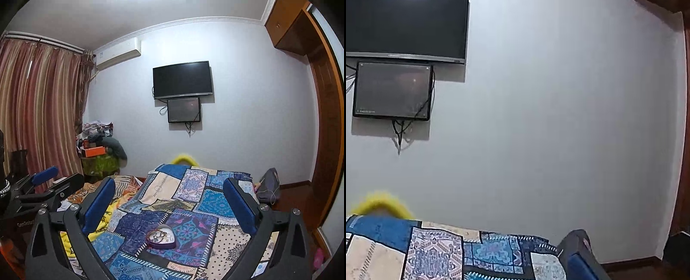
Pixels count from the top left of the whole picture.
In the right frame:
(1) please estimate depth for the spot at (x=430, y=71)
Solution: 150 centimetres
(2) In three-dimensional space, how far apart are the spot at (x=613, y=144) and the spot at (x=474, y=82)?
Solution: 101 centimetres
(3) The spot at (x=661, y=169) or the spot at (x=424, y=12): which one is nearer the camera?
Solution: The spot at (x=424, y=12)
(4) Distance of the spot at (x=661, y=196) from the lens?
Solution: 224 centimetres
